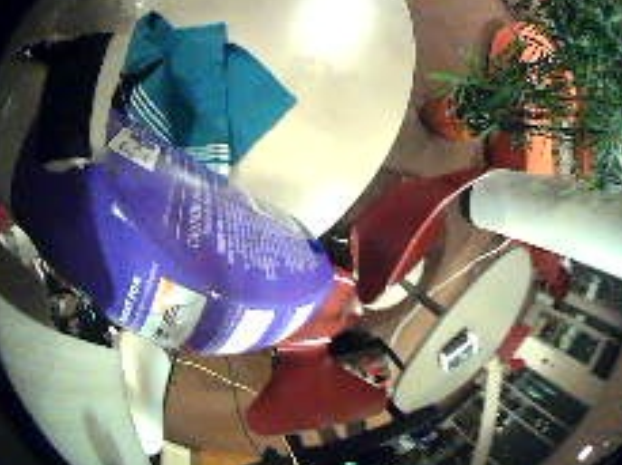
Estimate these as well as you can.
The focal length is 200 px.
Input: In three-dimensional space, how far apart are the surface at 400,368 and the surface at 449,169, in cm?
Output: approx. 151.1 centimeters
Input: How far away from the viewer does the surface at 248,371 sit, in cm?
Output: approx. 129.5 centimeters
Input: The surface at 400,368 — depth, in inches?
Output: approx. 44.2 inches
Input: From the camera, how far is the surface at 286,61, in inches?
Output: approx. 10.0 inches
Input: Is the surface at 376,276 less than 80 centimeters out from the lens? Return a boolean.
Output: true
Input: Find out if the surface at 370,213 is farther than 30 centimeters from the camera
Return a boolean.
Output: true
